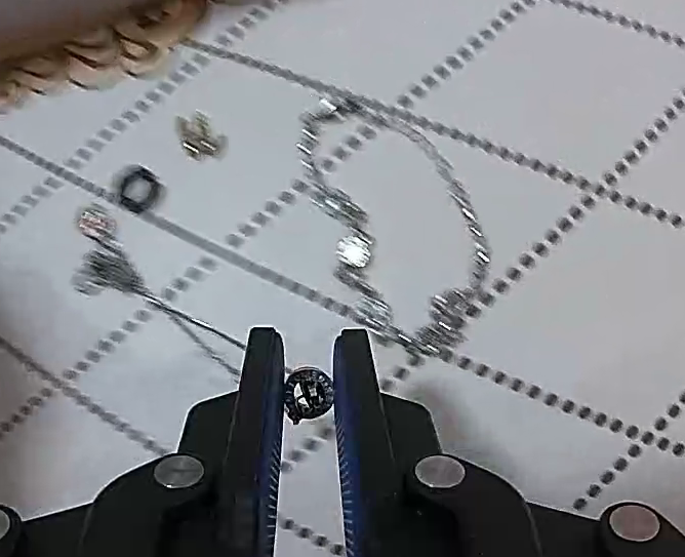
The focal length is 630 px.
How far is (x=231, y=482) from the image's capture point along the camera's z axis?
0.08m

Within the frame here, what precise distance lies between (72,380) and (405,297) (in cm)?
9.8

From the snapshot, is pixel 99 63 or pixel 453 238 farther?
pixel 99 63

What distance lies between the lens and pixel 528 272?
0.526 feet

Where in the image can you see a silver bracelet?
(394,208)

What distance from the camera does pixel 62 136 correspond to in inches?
7.53

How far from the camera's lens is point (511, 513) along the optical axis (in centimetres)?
6.9

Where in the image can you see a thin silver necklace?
(148, 290)

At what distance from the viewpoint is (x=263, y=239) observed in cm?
17.3

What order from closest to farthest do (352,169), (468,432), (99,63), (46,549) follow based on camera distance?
1. (46,549)
2. (468,432)
3. (352,169)
4. (99,63)

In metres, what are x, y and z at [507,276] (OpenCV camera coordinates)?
(0.043, 0.000, 0.161)

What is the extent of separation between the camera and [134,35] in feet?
0.65

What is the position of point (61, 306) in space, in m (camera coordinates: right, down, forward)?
(-0.084, 0.010, 0.177)

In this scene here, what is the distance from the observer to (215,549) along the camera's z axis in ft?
0.23

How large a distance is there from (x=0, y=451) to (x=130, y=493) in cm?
12.9

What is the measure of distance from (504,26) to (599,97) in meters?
0.04

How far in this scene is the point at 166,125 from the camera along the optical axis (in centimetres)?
18.6

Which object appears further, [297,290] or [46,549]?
[297,290]

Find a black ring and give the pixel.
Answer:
(139, 188)

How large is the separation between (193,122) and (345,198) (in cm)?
5.4
